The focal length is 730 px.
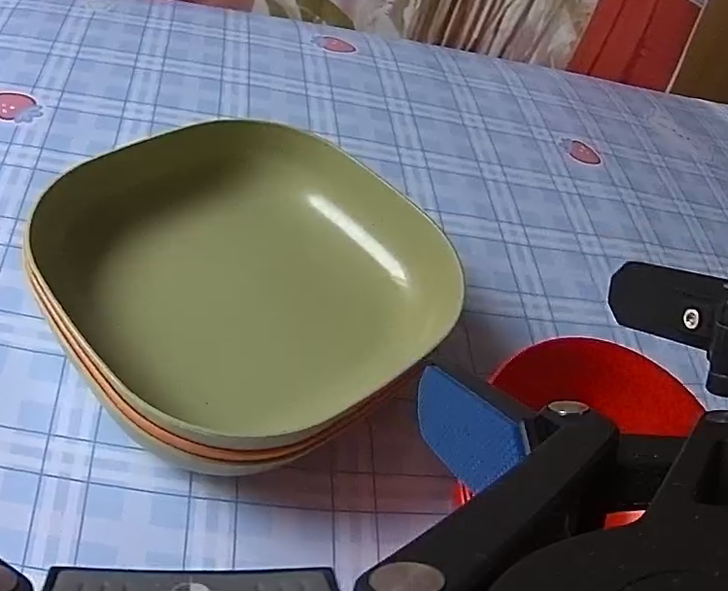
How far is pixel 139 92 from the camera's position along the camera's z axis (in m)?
0.38

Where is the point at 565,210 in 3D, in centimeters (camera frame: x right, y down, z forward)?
(12.4, -4.8, 43.0)

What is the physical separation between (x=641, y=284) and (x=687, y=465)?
132 mm

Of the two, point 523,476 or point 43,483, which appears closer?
point 523,476

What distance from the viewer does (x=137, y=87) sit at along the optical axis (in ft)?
1.27

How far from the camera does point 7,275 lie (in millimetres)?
277

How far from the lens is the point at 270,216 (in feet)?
1.10

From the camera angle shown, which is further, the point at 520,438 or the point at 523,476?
the point at 520,438

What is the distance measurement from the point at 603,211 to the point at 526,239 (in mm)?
78

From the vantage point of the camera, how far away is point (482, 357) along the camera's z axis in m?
0.34

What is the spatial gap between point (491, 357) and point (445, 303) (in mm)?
66

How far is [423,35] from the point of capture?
24.54 inches

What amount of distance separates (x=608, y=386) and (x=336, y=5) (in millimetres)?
440

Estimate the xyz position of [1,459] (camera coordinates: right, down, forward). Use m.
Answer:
(-0.123, 0.061, 0.229)

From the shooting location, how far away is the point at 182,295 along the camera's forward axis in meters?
0.30

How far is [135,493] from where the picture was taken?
0.789 ft

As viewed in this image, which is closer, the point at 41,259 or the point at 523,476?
the point at 523,476
